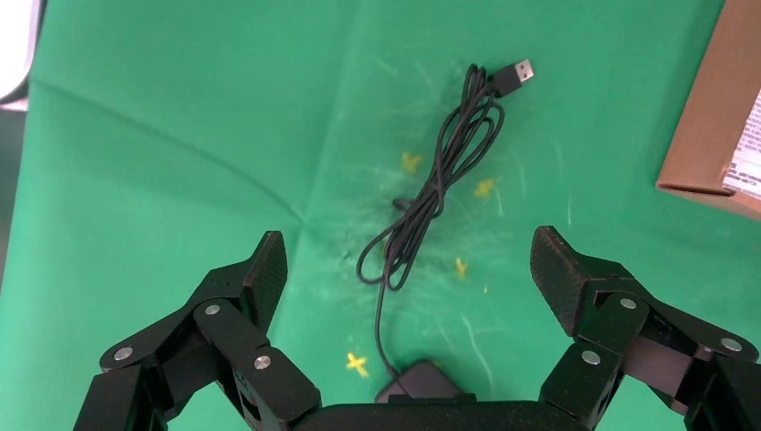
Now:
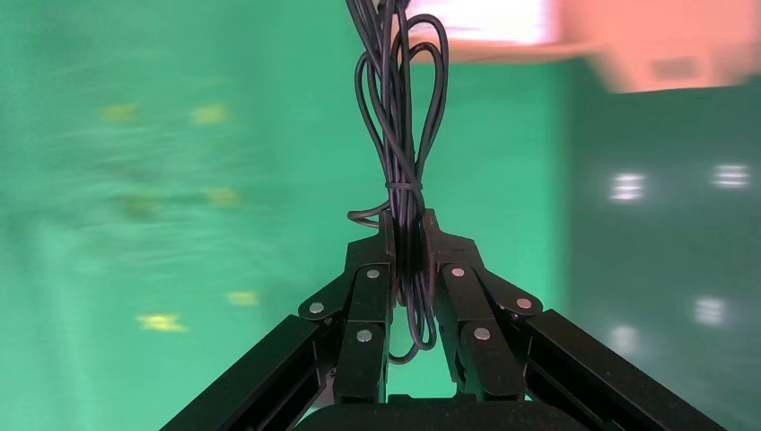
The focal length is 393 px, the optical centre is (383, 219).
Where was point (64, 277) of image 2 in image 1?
[299, 293]
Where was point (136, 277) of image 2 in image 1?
[354, 315]
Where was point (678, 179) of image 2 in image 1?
out of view
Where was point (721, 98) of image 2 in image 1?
out of view
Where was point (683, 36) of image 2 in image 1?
out of view
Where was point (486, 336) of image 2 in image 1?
on the gripper
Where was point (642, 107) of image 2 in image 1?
out of view
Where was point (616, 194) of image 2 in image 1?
out of view
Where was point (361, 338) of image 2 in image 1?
on the gripper
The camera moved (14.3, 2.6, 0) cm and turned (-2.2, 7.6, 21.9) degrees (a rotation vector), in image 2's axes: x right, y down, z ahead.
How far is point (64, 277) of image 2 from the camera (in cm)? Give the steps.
Same point in image 1: (299, 293)
Lens distortion: small
With the camera's turn undone = (299, 293) rotated by (2.2, -7.6, -21.9) degrees = (277, 317)
Disparity in x = 277 - 64 = 213 px
Pixels from centre = 277 - 383 = -106 px
Depth = (focal length × move right - pixels from centre × move ahead) / disparity = (393 × 14.3 - (-106) × 0) / 213 = (5619.9 - 0) / 213 = 5619.9 / 213 = 26.4 cm
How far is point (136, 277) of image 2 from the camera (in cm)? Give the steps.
Same point in image 1: (354, 315)
Lens distortion: small
With the camera's turn undone = (354, 315) rotated by (2.2, -7.6, -21.9) degrees = (338, 314)
Disparity in x = 338 - 136 = 202 px
Pixels from centre = 338 - 383 = -45 px
Depth = (focal length × move right - pixels from centre × move ahead) / disparity = (393 × 14.3 - (-45) × 0) / 202 = (5619.9 - 0) / 202 = 5619.9 / 202 = 27.8 cm
